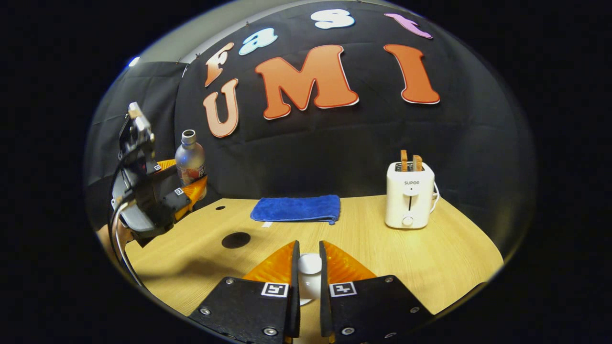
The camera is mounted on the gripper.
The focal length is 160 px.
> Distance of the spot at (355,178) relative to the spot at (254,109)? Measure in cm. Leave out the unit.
50.7
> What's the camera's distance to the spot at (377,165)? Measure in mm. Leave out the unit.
484
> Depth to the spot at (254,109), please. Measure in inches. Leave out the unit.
21.1
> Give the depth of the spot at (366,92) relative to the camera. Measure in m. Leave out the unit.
0.393
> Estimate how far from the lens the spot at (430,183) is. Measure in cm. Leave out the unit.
24.8
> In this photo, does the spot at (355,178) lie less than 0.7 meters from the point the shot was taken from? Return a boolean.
true
